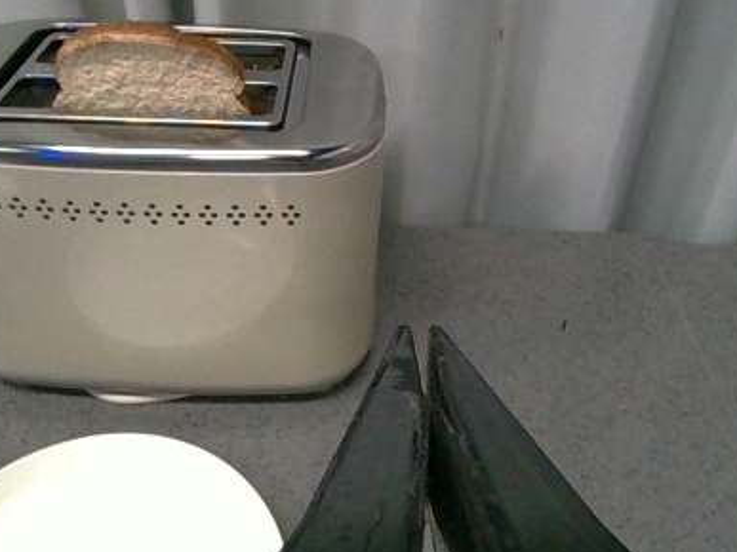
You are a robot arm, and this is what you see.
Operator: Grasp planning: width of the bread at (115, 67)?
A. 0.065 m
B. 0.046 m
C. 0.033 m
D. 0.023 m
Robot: B
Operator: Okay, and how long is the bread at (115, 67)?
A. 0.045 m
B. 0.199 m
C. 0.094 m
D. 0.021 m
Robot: C
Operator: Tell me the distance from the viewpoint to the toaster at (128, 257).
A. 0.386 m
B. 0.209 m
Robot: A
